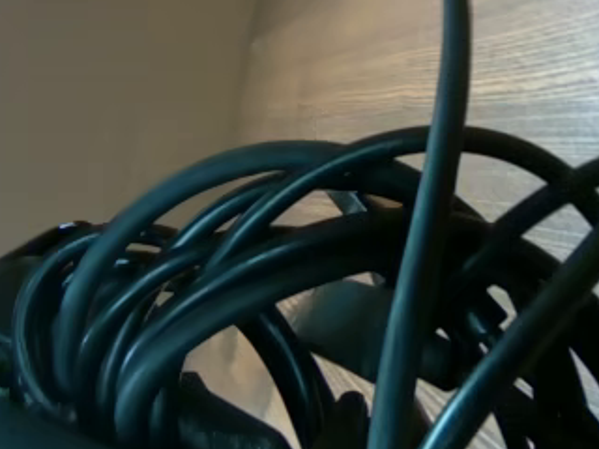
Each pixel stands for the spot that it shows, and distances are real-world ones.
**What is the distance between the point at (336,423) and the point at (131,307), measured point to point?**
~42 mm

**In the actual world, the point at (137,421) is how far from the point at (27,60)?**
~738 mm

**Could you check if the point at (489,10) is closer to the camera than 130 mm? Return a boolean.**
false

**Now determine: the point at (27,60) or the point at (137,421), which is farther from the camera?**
The point at (27,60) is more distant.

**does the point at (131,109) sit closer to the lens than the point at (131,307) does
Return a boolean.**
false

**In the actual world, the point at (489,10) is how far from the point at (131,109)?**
roughly 554 mm

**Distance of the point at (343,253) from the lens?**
Looks like 86 mm.

